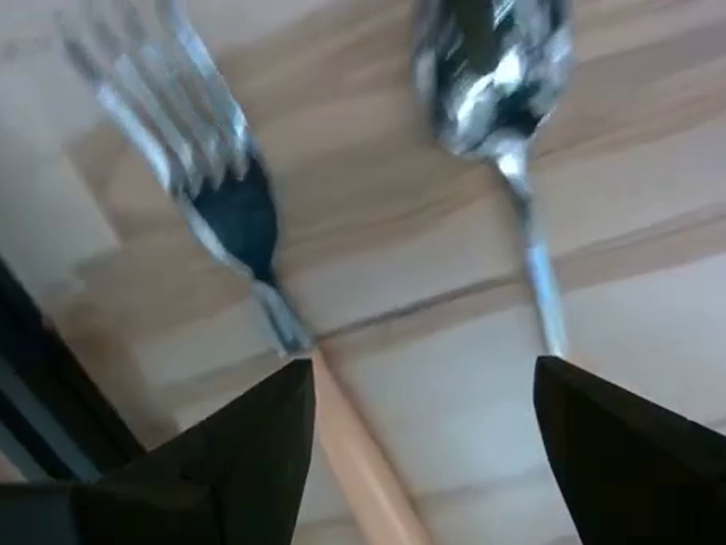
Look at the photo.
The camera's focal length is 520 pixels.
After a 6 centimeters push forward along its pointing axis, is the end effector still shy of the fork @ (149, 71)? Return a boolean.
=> false
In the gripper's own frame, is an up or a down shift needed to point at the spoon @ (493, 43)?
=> up
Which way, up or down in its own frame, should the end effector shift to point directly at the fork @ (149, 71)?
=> up
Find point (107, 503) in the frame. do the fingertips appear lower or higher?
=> higher
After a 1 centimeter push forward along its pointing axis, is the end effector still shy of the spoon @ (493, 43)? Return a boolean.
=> true
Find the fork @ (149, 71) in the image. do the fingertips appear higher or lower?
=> lower
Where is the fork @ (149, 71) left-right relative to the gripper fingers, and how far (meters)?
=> left 0.063 meters
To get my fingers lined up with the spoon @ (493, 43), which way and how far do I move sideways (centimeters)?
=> right 1.5 centimeters
